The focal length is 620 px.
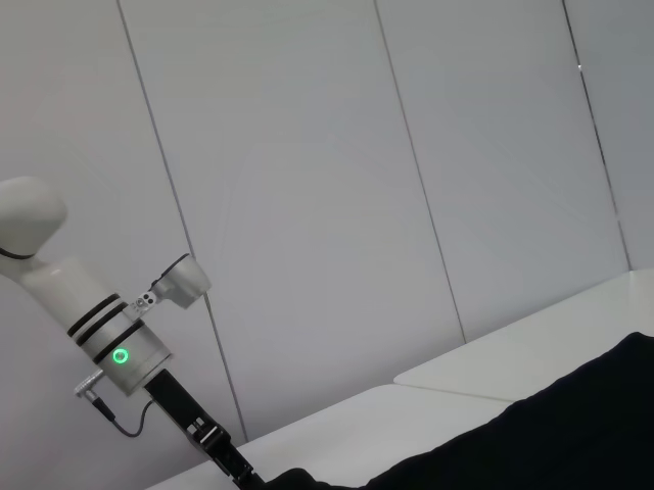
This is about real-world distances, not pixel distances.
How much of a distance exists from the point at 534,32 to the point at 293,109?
0.49 m

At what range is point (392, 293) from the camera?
3.208 feet

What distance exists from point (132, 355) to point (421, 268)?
575 mm

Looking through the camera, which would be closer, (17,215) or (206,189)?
(17,215)

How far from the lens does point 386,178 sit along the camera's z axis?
99.1 centimetres

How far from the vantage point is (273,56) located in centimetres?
92.9

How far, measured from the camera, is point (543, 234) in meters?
1.10

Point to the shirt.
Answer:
(553,428)

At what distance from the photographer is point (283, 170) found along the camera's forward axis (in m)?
0.92

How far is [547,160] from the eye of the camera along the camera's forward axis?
1.12 metres

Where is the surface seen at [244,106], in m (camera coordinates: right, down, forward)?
(-0.128, -0.205, 0.904)

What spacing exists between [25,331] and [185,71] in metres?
0.40

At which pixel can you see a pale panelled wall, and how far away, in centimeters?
[337,183], 95.5 centimeters

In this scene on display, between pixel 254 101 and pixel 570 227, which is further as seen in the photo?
pixel 570 227

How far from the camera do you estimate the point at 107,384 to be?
783mm

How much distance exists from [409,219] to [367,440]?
1.377ft

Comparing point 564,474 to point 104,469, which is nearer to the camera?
point 564,474

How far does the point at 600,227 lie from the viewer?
3.777 feet

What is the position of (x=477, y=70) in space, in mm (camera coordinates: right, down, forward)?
(250, -304, 1072)
